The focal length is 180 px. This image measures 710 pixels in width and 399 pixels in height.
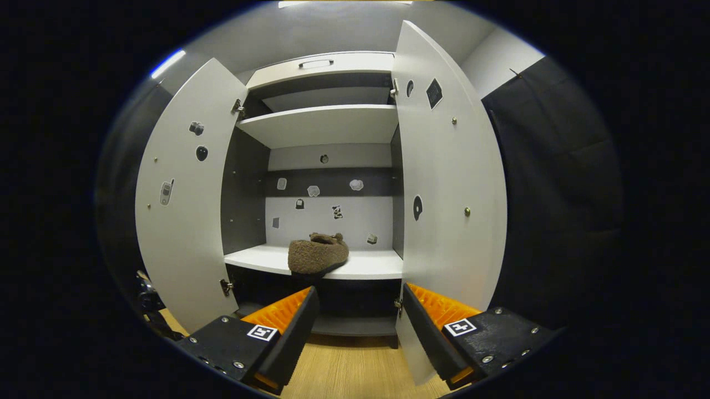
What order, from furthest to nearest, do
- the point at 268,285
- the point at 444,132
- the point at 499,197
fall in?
the point at 268,285
the point at 444,132
the point at 499,197

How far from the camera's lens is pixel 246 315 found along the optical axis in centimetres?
32.3

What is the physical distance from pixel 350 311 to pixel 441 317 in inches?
17.40

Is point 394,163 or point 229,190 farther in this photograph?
point 394,163

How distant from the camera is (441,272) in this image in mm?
172

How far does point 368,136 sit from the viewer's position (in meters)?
0.587

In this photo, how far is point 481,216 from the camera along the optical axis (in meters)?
0.112

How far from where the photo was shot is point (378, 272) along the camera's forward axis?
0.361 meters

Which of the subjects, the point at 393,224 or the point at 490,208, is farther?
the point at 393,224

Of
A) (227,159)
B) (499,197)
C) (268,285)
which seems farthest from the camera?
(268,285)

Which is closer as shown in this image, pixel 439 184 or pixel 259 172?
pixel 439 184

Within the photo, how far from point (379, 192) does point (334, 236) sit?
0.292 m

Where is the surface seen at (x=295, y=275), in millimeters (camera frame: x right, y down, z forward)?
(-128, 171, 331)

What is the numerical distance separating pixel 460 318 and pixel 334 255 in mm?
336

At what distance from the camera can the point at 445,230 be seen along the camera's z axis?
0.173m

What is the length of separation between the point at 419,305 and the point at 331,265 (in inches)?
11.86

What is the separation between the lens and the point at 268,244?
0.614m

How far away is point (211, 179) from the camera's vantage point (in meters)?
0.335

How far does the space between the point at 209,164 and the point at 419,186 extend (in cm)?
47.8

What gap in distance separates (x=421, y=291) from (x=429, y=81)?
0.273 metres

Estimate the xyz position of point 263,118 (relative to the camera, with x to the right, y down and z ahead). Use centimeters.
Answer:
(-27.0, -28.2, 41.3)

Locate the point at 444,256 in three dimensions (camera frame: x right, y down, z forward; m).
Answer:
(0.096, 0.065, 0.169)

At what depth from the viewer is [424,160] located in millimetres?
230
